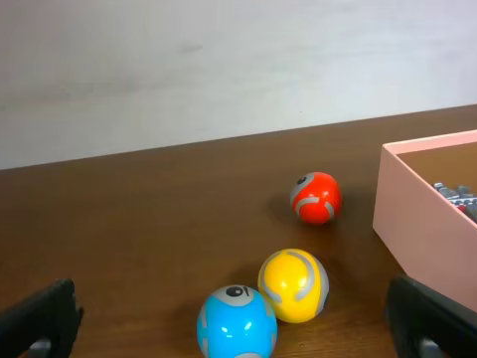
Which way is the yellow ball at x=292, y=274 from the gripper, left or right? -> right
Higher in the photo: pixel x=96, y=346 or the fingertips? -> the fingertips
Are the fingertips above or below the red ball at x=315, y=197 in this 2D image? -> below
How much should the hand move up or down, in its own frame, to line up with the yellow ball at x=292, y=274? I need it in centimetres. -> down: 10.4
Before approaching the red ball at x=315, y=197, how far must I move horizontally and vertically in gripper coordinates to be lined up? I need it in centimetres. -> right: 8.6, then down: 9.9
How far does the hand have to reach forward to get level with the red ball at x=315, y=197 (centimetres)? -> 23.5
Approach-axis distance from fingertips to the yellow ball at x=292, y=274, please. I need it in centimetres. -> 12.1
